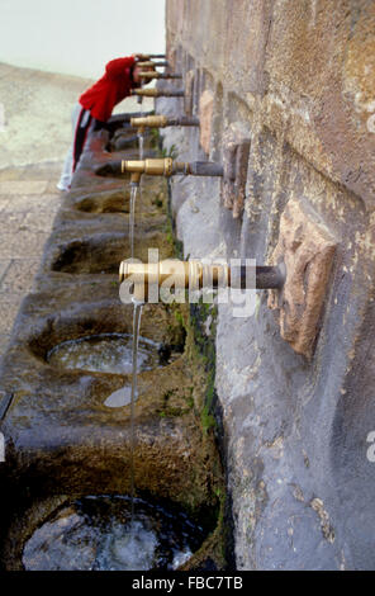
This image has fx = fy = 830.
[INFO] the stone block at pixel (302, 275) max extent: 26 centimetres.
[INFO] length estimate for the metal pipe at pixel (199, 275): 31 centimetres.
